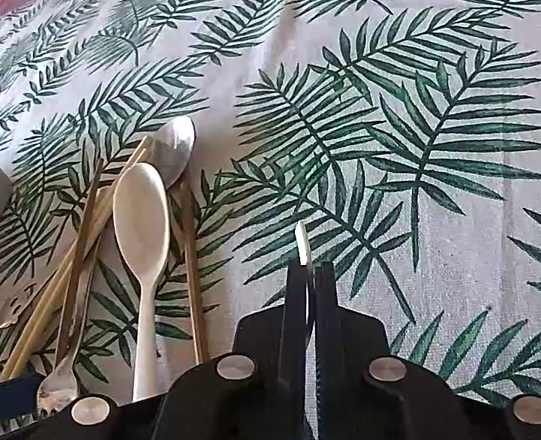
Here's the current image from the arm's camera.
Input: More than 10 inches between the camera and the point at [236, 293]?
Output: No.
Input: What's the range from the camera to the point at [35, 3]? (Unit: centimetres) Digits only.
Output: 63.2
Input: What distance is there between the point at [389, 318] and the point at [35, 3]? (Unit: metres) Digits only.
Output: 0.743
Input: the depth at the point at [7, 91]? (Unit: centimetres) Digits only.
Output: 44.1
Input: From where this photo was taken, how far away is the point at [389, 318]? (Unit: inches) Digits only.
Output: 6.7
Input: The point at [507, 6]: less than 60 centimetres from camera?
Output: Yes.
